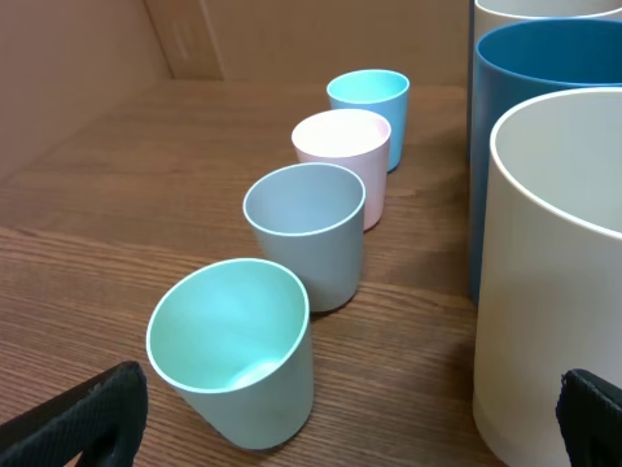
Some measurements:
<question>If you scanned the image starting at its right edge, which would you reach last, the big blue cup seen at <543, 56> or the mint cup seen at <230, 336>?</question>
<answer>The mint cup</answer>
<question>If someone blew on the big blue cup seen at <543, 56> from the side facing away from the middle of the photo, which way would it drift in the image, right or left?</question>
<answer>Left</answer>
